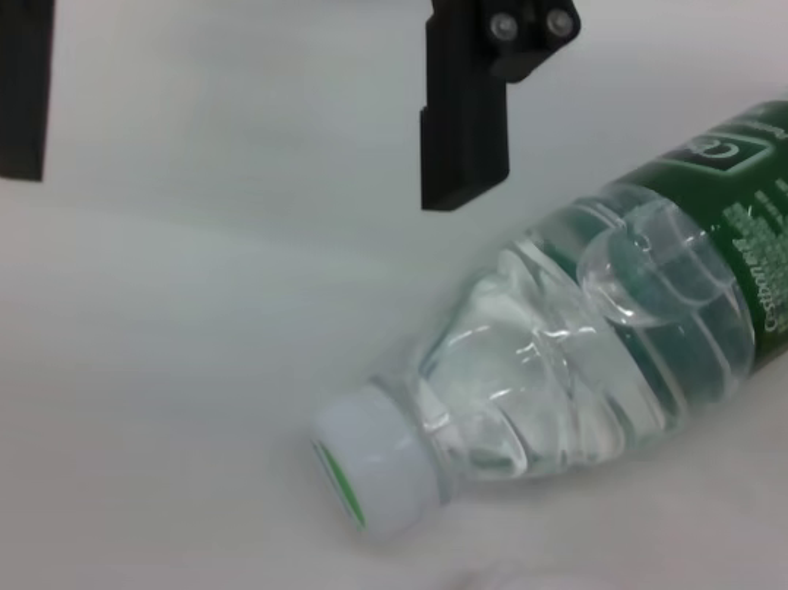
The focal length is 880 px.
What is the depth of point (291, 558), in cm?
21.9
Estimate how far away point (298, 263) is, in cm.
25.9
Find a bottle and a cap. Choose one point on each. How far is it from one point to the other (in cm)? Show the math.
Bottle: pixel (627, 313), depth ≈ 20.3 cm
Cap: pixel (374, 457), depth ≈ 19.0 cm
Gap across the image ≈ 6.5 cm
Depth gap = 20.3 − 19.0 = 1.3 cm
Total distance = √(gap across the image² + depth gap²) = √(6.5² + 1.3²) = 6.6 cm
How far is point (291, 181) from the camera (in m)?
0.273
